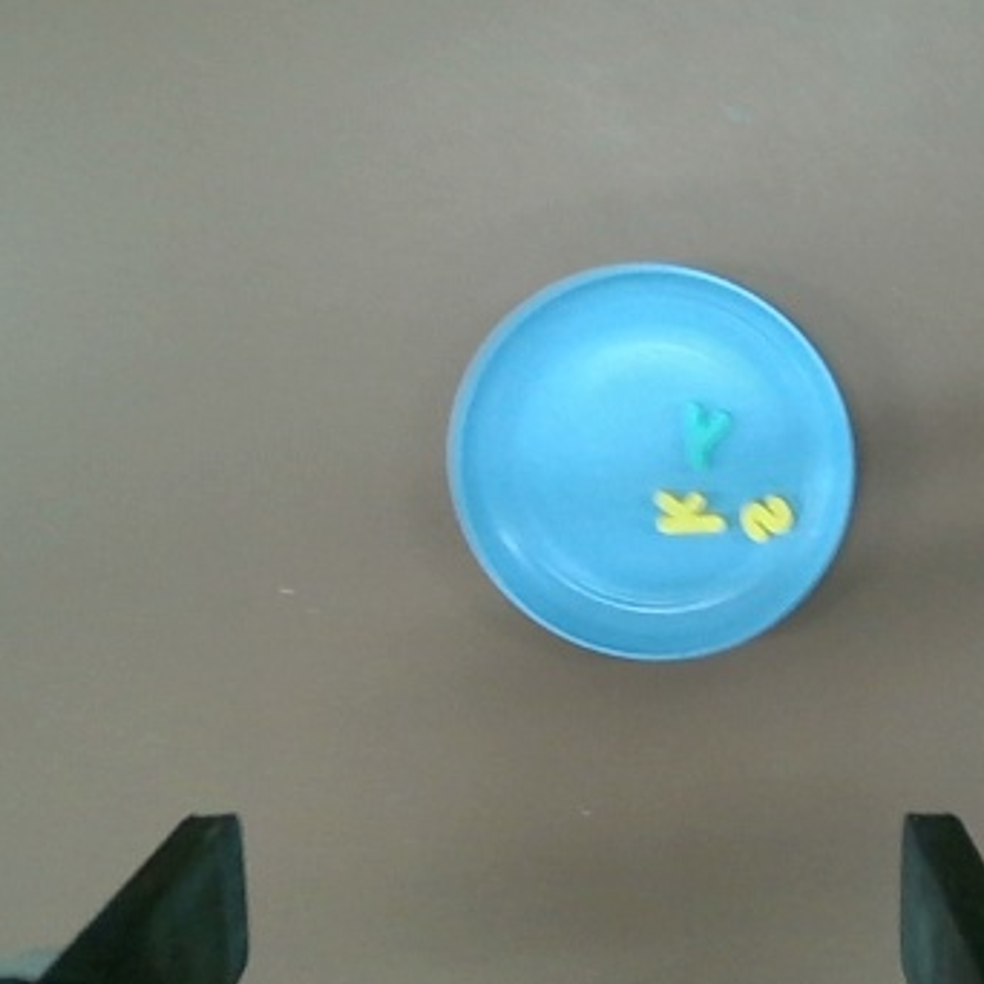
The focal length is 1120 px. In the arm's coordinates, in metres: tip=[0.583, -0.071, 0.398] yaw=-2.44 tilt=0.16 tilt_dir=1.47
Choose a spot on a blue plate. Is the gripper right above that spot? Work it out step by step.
Blue plate: at (648, 435)
Where the gripper would land: (716, 386)
Gap right in the picture ≈ -0.034 m
Gap up in the picture ≈ -0.025 m
Picture right, in the arm's axes = (cos(yaw), sin(yaw)) = (cos(-2.44), sin(-2.44)) = (-0.764, -0.645)
Picture up, in the arm's axes = (-sin(yaw), cos(yaw)) = (0.645, -0.764)
Move = gap right × picture right + gap up × picture up = -0.034 × (-0.764, -0.645) + (-0.025) × (0.645, -0.764) = (0.010, 0.041) m
Goal = tip + move = (0.583, -0.071) + (0.010, 0.041) = (0.593, -0.030) m
Distance to move = √(0.010² + 0.041²) = 0.042 m
Lined up (within 0.02 m)? 0.042 ≥ 0.02, so no
